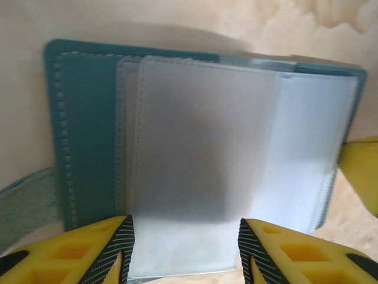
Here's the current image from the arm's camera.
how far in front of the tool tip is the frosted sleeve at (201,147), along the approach Roughly 1.6 cm ahead of the tips.
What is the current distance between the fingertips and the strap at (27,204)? About 5.9 cm from the strap at (27,204).
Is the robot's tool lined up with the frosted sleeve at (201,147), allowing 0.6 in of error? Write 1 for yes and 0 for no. 0
